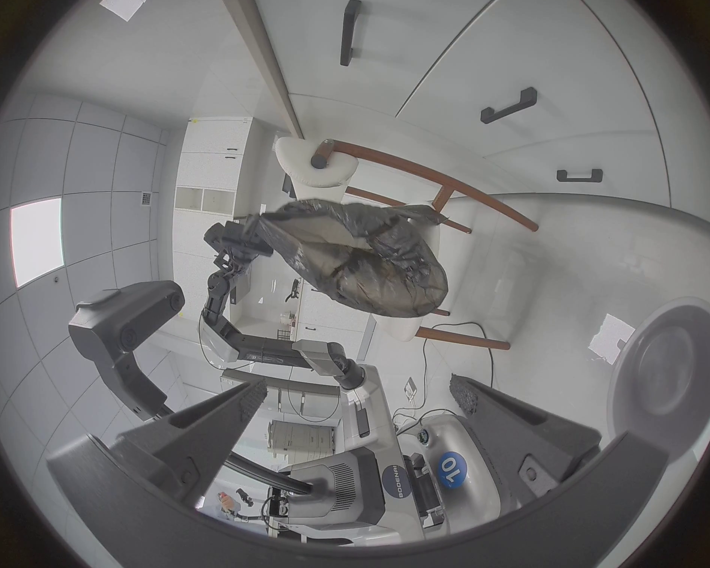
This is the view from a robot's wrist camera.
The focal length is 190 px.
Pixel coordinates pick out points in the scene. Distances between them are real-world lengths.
* **spatial distance the spot at column 263, row 314 to the spot at column 316, row 155:** 225.1 cm
* **the spot at column 279, row 309 depth:** 218.7 cm
* **Euclidean the spot at column 279, row 309–the spot at column 243, row 377:** 100.6 cm
